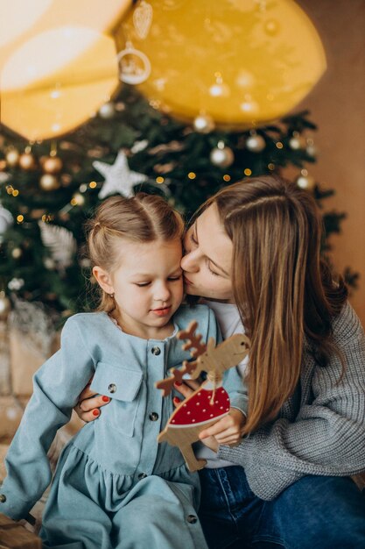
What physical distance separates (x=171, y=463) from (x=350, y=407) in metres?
0.41

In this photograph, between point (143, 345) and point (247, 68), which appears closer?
point (143, 345)

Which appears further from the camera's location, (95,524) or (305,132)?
(305,132)

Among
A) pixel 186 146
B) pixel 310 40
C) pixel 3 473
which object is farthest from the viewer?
pixel 310 40

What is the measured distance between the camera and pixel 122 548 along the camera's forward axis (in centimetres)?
112

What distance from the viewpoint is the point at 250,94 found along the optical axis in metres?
2.88

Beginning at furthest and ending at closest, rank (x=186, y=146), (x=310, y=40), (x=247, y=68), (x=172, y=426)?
(x=310, y=40) > (x=247, y=68) > (x=186, y=146) > (x=172, y=426)

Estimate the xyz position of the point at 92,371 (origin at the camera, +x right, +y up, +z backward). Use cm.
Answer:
(-20, -21, -131)

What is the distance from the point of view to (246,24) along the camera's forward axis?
278 centimetres

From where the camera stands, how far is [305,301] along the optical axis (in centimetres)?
131

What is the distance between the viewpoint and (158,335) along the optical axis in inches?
51.9

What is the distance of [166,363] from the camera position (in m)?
1.31

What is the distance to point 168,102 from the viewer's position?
8.67 feet

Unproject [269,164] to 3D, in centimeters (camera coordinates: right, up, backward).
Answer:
(36, 45, -244)

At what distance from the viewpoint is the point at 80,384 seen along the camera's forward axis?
1.29 meters

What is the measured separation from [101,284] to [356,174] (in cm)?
301

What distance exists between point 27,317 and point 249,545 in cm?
178

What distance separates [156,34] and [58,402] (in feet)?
6.37

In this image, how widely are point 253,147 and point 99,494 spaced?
5.01 feet

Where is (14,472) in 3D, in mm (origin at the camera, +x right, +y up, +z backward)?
(-361, -424, -1268)

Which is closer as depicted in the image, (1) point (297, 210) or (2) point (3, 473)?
(1) point (297, 210)

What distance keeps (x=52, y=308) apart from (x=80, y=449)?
143 centimetres

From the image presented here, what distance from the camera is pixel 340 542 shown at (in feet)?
3.78
